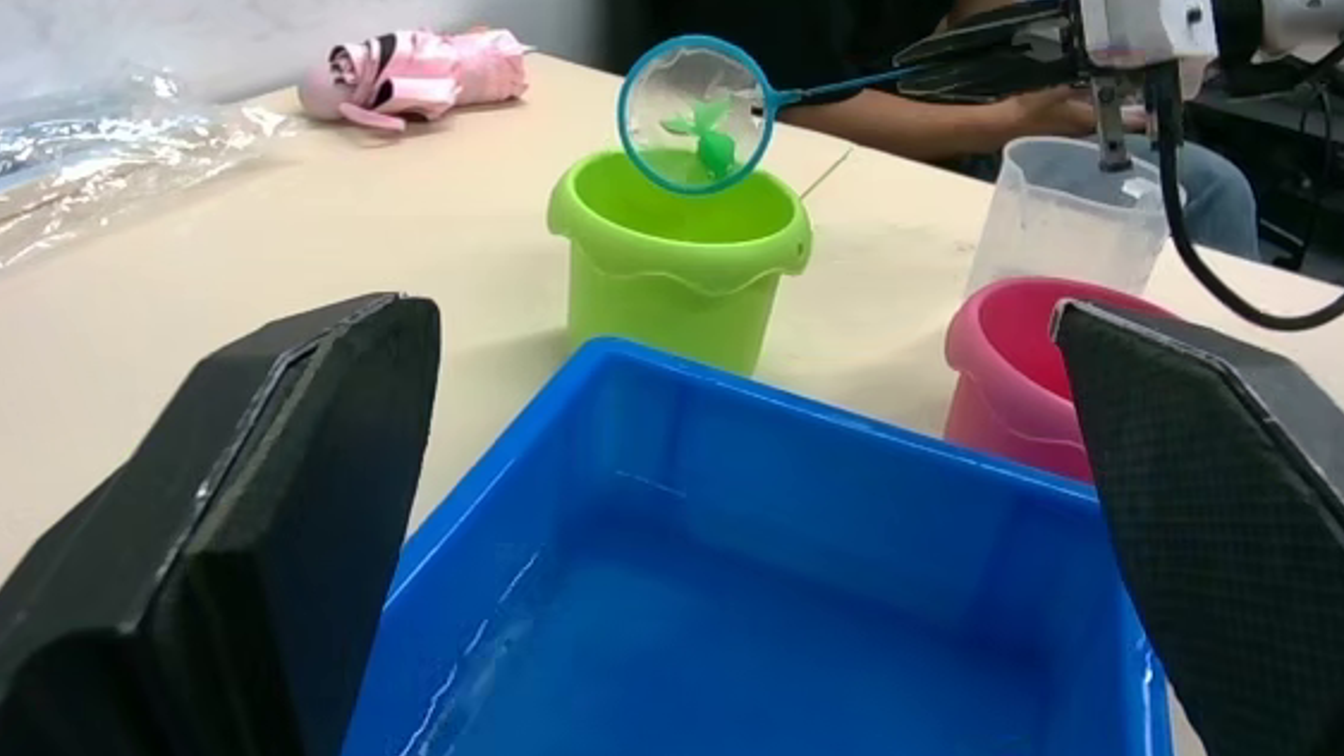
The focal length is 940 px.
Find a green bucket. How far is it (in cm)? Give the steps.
Location: (673, 273)
Edge pixels: (570, 241), (777, 277)
Size in the image = sqrt((777 - 570)^2 + (277 - 241)^2) = 210 px
Real size ≈ 8.6 cm
Distance = focal length * real size / size in the image = 940 * 8.6 / 210 = 38.5 cm
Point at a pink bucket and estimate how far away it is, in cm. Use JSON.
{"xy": [1015, 407], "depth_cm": 33.1}
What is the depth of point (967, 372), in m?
0.347
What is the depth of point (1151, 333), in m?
0.084
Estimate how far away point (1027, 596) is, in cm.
30.5
